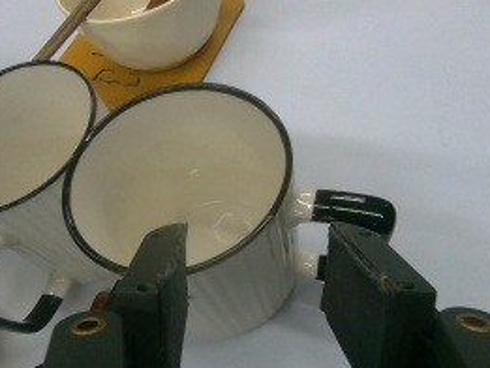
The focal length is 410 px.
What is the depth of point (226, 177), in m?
0.219
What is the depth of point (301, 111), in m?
0.275
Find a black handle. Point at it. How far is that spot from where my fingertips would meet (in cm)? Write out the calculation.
Where the fingertips would meet: pixel (253, 257), depth ≈ 11.2 cm
Black handle: pixel (361, 211), depth ≈ 14.4 cm
Forward = object depth - fingertip depth = 14.4 - 11.2 = 3.2 cm
Right of the fingertips ≈ 4.1 cm
Down from the fingertips ≈ -1.4 cm
Distance = √(forward² + right² + down²) = √(3.2² + 4.1² + (-1.4)²) = 5.4 cm
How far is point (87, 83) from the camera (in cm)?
19.0
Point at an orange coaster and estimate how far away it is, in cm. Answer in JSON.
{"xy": [121, 83], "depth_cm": 32.1}
